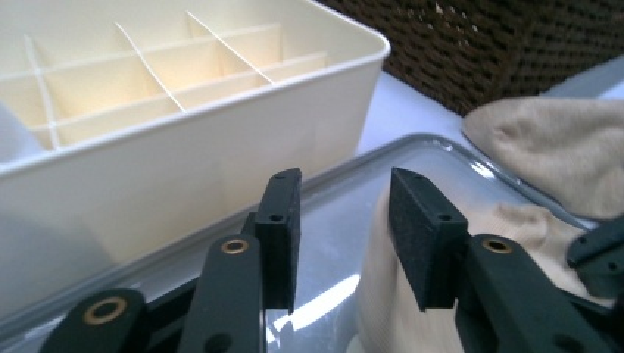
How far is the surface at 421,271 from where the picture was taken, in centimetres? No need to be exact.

8 centimetres

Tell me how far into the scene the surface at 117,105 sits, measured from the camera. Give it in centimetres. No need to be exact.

23 centimetres

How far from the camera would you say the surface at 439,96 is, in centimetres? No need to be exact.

28 centimetres

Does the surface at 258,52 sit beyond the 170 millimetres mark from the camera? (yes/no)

yes

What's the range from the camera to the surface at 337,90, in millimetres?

166 millimetres

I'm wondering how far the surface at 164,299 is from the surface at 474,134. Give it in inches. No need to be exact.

9 inches

